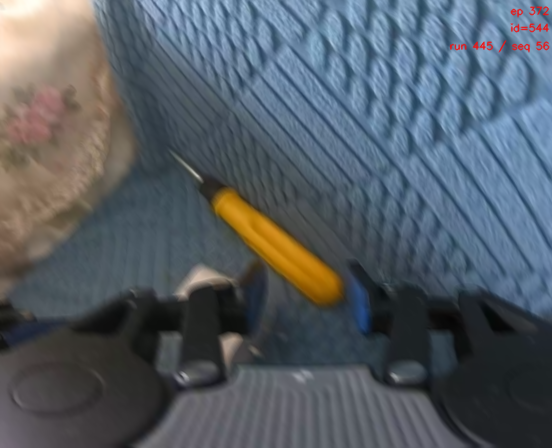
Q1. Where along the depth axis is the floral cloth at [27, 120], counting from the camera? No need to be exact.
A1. Somewhere near 187 mm.

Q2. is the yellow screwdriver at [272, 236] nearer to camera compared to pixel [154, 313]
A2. no

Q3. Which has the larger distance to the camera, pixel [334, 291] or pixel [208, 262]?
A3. pixel [208, 262]

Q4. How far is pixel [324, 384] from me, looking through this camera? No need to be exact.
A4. 58 mm.

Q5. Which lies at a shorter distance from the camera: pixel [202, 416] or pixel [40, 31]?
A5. Pixel [202, 416] is nearer.

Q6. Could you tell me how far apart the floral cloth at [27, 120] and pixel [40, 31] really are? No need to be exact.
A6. It comes to 61 mm.

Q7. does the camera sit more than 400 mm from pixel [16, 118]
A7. no

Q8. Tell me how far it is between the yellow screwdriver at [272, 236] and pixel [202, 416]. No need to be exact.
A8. Approximately 133 mm.

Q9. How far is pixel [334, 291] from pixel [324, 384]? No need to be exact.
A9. ~111 mm

